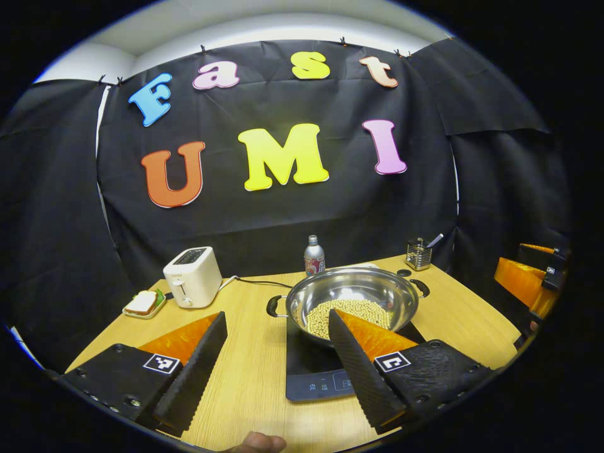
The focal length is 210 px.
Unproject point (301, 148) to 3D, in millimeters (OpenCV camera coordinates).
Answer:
(2, -374, 790)

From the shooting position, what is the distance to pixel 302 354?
1.006ft

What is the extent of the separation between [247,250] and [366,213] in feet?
1.795

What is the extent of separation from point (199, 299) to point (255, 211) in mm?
470

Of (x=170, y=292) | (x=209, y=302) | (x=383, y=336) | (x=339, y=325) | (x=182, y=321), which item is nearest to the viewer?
(x=383, y=336)

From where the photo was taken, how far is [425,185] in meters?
0.793

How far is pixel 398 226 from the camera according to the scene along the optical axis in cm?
83.2

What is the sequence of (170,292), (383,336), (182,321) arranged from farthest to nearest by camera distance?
1. (170,292)
2. (182,321)
3. (383,336)

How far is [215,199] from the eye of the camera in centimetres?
81.2

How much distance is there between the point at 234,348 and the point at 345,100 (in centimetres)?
110.1

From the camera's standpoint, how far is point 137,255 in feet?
2.556

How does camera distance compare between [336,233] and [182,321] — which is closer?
[182,321]

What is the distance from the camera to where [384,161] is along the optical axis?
31.06 inches

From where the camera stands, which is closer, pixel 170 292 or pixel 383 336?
pixel 383 336

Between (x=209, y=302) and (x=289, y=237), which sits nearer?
(x=209, y=302)

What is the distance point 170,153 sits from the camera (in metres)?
0.735

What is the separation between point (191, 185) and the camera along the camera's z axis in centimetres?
78.6

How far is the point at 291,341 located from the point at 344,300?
0.530 ft

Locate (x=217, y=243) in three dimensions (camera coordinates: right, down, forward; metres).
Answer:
(-0.379, 0.088, 0.845)

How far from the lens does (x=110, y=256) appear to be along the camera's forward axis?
25.81 inches

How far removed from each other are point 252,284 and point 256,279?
0.042 m

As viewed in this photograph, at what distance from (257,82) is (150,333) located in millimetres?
1212

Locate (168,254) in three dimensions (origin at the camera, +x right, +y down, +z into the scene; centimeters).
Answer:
(-64.8, 15.5, 82.3)
